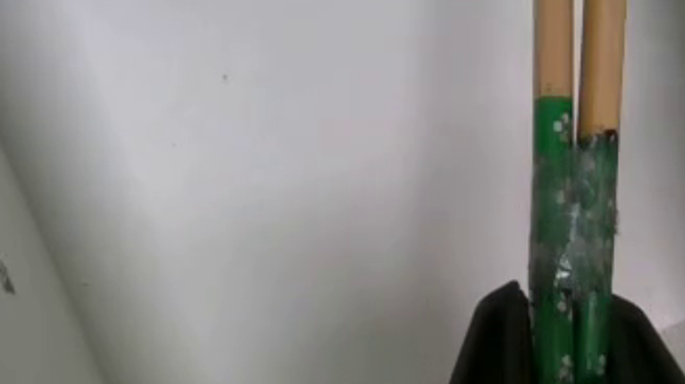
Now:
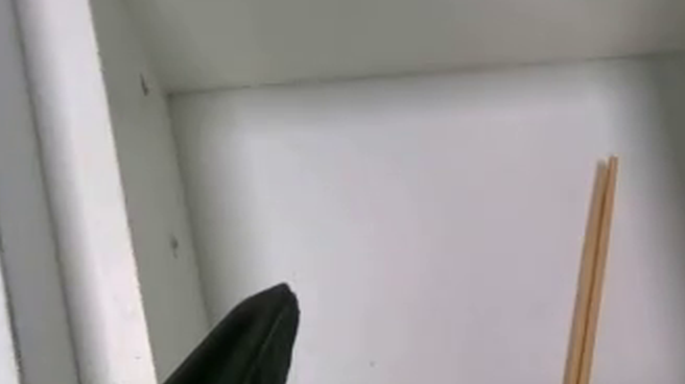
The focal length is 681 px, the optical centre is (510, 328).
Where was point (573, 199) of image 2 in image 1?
out of view
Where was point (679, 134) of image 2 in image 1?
out of view
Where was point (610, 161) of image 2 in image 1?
out of view
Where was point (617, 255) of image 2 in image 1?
out of view
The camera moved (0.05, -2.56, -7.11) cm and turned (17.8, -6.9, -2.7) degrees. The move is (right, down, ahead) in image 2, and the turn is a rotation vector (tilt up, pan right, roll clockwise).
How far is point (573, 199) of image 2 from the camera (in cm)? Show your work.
Same point in image 1: out of view, so can't triangulate
Depth ≈ 37.4 cm
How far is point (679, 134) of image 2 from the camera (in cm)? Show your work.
Same point in image 1: out of view, so can't triangulate
Depth ≈ 39.2 cm
